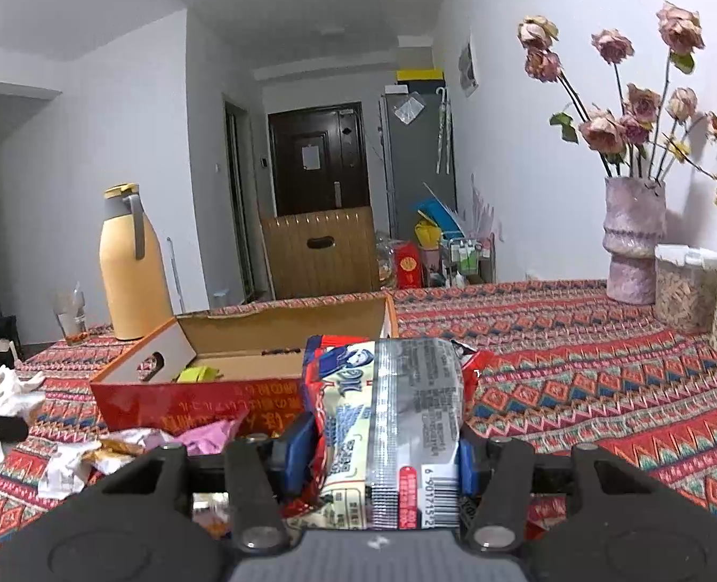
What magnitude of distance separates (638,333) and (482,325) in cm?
25.1

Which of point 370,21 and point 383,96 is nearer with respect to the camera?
point 383,96

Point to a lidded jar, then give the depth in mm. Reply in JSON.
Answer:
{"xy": [685, 283], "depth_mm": 446}

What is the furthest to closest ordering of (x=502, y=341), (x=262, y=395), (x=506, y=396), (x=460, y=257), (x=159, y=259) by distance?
(x=460, y=257)
(x=159, y=259)
(x=502, y=341)
(x=506, y=396)
(x=262, y=395)

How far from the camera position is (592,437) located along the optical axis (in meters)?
0.29

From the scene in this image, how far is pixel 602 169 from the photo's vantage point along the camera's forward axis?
91.3cm

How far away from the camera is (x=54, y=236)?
2814 mm

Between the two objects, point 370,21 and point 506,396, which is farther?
point 370,21

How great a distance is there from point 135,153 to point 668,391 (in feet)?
11.07

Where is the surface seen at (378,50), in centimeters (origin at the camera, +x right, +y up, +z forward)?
(20.1, 289.3, 413.3)

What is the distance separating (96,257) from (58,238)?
1.644 feet

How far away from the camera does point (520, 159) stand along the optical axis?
1561mm

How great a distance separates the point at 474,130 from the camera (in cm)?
228.4

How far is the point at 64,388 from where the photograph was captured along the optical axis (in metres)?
0.50

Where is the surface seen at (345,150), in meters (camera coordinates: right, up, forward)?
(-0.181, 1.785, 4.805)

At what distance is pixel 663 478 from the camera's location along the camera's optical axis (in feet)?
0.71

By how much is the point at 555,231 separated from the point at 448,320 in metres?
0.91

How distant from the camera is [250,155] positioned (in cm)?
411.5
